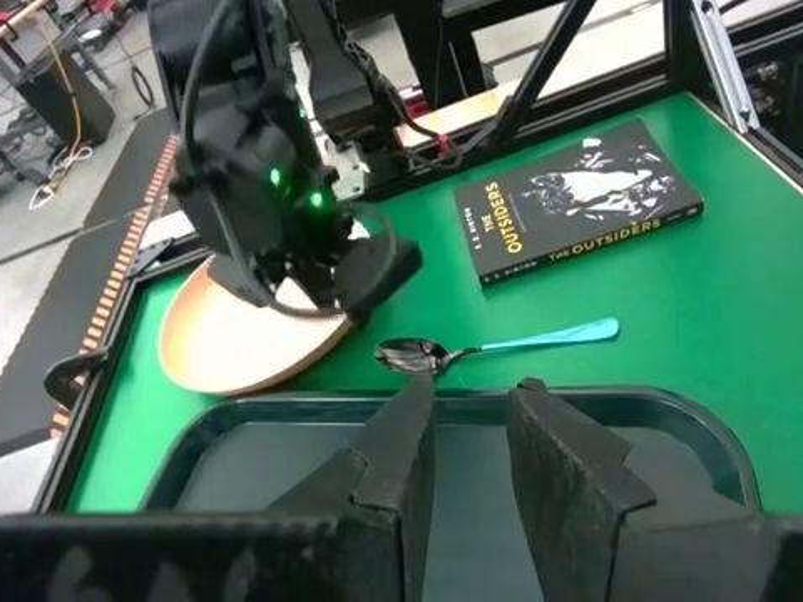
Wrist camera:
| the blue-handled spoon left or right of hand | Right |
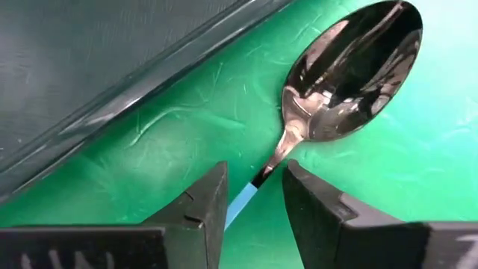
| the spoon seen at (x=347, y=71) left or right of hand | Right |
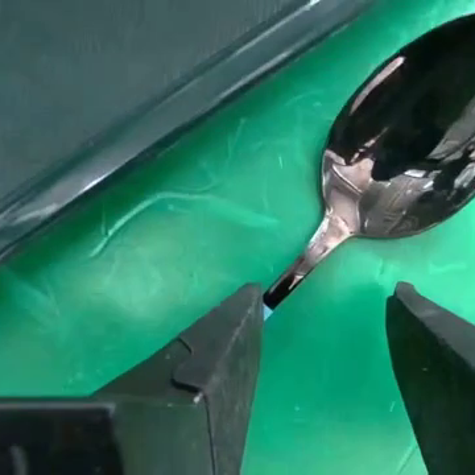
| the spoon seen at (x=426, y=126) left or right of hand | Right |
